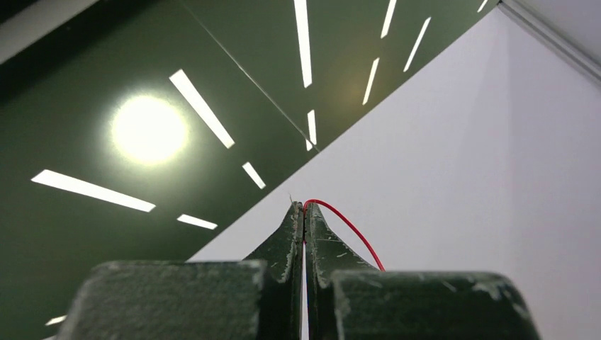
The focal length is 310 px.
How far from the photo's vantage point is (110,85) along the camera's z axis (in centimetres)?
105.2

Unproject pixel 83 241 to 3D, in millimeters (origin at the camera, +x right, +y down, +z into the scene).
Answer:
(-707, 227, 966)

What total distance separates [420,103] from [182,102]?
75.7 centimetres

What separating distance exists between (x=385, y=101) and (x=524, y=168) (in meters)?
0.372

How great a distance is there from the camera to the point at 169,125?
1.022m

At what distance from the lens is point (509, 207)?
2.352 ft

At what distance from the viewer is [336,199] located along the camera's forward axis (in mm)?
746

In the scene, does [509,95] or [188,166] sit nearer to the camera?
[509,95]

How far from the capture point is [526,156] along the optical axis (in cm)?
74.2

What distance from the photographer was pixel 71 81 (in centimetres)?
106.1

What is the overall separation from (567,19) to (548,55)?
86 mm

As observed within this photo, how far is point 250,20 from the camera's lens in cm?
107.4

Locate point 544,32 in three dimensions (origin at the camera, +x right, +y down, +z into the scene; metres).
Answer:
(0.626, -0.361, 0.792)

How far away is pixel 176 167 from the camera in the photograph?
1.001 meters

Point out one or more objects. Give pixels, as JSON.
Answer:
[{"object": "thin red wire", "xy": [362, 237]}]

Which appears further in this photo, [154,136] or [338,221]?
[154,136]

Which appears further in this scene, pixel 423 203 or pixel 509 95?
pixel 509 95

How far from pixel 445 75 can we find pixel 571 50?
0.317 meters
